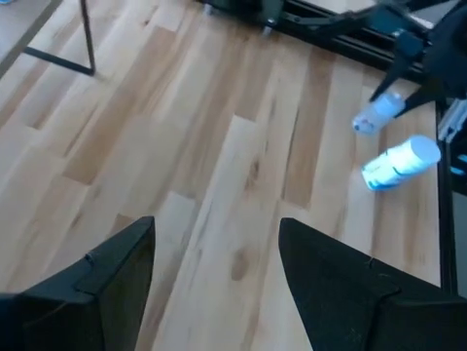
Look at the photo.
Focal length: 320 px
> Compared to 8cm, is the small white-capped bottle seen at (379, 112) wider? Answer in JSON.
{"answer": false}
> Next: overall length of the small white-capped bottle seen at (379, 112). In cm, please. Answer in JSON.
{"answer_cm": 7.4}
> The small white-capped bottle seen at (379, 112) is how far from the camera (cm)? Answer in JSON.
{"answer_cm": 41.3}
